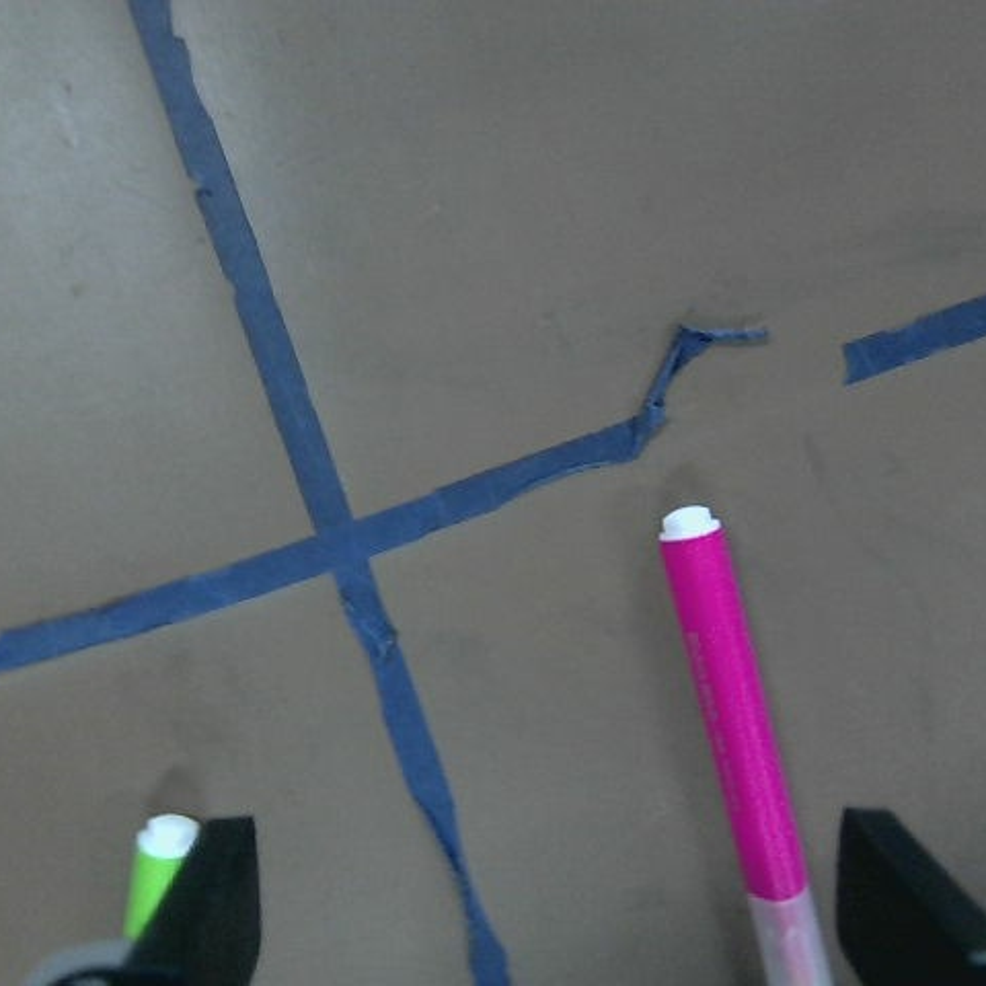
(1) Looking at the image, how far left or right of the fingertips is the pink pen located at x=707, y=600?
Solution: 5cm to the right, roughly.
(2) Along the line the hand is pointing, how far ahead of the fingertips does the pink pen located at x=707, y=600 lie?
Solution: The pink pen located at x=707, y=600 is 7cm ahead.
